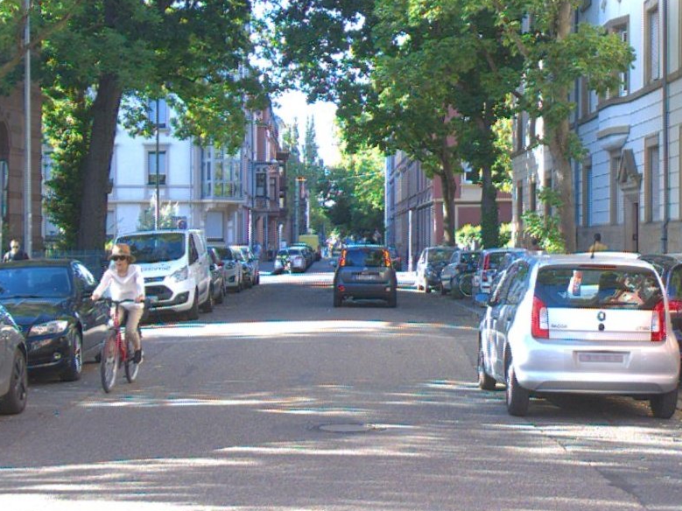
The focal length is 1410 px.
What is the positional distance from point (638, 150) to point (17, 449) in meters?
25.4

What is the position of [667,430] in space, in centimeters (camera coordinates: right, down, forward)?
(289, 149, 1233)

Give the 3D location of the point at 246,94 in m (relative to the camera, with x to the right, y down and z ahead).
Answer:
(-3.71, -6.06, 56.22)

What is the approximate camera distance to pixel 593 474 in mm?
9752

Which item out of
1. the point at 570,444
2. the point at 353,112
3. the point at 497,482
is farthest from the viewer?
the point at 353,112

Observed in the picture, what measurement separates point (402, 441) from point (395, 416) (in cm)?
165

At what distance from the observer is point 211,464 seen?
10.2 meters

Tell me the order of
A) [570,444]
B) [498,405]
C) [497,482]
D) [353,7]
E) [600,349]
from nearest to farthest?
1. [497,482]
2. [570,444]
3. [600,349]
4. [498,405]
5. [353,7]

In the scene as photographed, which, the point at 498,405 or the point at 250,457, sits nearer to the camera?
the point at 250,457

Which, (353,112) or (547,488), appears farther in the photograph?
(353,112)

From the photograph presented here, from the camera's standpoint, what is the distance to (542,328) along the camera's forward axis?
42.9 feet

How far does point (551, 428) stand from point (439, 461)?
7.71 ft

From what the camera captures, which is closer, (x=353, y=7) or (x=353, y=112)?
(x=353, y=7)

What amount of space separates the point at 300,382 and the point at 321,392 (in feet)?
3.10

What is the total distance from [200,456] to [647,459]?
3.34 m

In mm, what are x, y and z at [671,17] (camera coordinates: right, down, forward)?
(7367, -5065, 30976)

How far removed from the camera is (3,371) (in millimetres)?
12988

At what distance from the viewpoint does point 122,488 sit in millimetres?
9327

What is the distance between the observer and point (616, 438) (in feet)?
38.1

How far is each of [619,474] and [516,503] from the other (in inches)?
57.9

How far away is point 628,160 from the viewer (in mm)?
34824

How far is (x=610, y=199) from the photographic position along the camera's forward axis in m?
38.1

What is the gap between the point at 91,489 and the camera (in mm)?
9428
